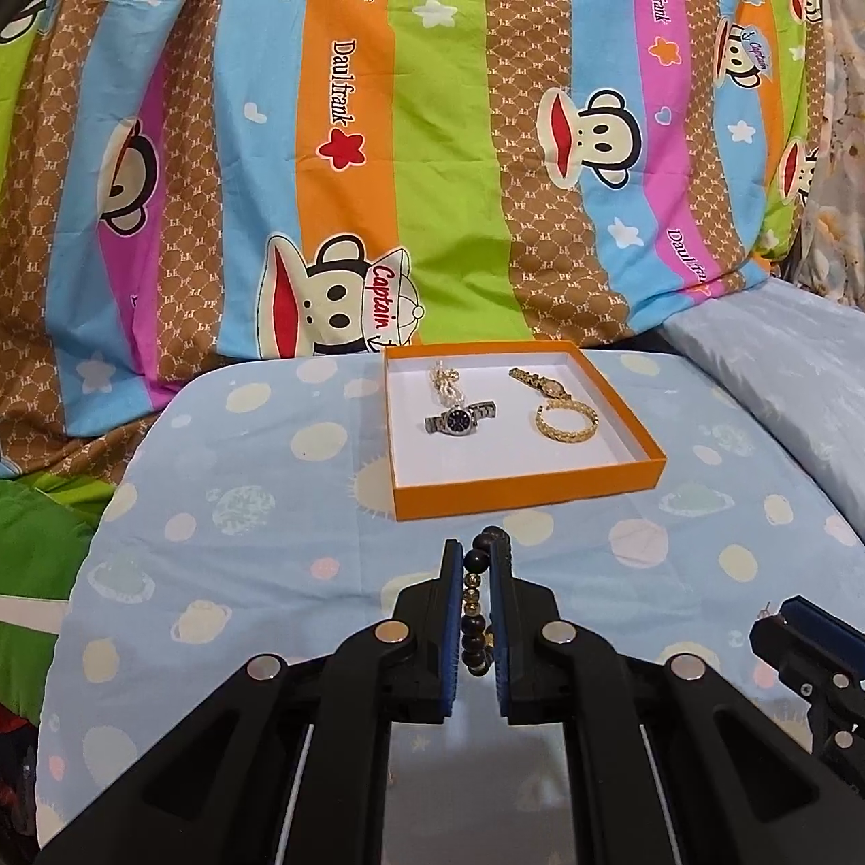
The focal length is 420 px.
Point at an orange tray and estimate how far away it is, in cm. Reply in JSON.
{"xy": [530, 487], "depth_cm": 28.3}
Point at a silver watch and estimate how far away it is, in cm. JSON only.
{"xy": [462, 417], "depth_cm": 35.3}
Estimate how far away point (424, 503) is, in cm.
27.3
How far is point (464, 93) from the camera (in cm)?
45.5
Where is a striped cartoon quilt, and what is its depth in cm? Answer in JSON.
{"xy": [406, 203], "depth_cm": 47.9}
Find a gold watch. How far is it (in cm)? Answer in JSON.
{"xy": [539, 380], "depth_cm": 41.9}
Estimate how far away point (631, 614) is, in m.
0.229
